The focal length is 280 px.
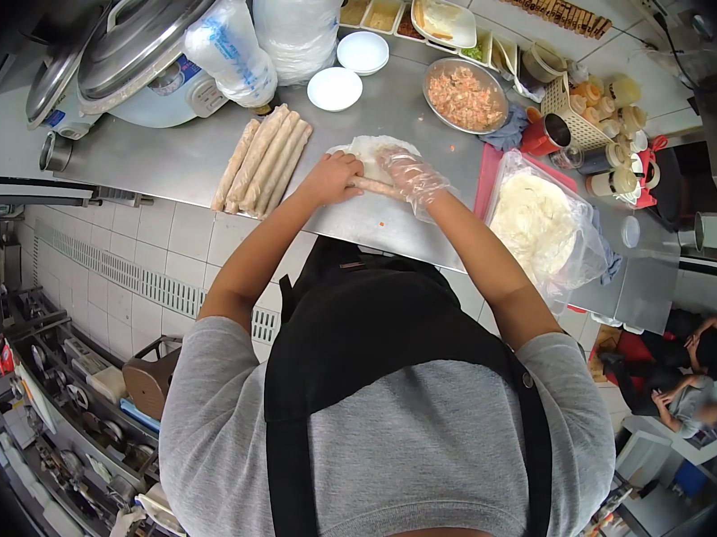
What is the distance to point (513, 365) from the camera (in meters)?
0.212

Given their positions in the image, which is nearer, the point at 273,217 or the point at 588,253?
the point at 273,217

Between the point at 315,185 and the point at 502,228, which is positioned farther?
the point at 502,228

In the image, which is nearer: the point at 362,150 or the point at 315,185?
the point at 315,185

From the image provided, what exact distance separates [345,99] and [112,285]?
6.517ft

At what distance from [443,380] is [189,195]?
634 millimetres

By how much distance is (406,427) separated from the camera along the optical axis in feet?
0.530

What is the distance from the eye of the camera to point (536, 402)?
177 millimetres

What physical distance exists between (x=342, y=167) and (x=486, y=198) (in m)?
0.313

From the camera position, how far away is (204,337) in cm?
25.2

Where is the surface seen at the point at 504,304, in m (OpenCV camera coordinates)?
(0.192, 0.048, 0.326)

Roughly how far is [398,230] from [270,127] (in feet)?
1.077

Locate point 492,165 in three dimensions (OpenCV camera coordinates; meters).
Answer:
(0.296, -0.229, 0.529)

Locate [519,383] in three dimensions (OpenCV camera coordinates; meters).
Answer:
(0.136, 0.099, 0.191)

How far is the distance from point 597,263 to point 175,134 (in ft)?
3.418

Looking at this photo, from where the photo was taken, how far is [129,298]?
4.456ft

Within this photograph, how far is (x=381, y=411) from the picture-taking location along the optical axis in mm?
176

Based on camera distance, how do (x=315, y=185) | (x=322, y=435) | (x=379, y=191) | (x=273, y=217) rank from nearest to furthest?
1. (x=322, y=435)
2. (x=273, y=217)
3. (x=315, y=185)
4. (x=379, y=191)

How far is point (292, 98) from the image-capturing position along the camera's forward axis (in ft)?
1.709

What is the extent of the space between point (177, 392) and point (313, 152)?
49.9 cm

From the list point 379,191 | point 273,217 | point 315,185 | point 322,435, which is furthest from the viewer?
point 379,191

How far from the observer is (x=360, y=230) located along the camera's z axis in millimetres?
547

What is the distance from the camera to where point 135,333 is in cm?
136.0
